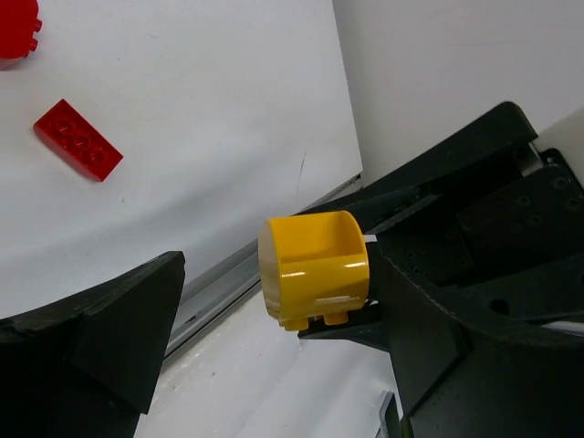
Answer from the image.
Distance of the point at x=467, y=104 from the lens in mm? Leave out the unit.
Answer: 669
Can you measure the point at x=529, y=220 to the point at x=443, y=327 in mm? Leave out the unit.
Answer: 110
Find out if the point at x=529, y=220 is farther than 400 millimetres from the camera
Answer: no
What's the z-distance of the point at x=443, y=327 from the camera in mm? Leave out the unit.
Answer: 82
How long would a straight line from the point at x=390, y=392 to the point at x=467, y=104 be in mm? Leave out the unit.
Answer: 686
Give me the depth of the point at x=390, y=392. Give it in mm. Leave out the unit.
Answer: 885
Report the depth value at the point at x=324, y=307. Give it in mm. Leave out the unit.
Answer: 133
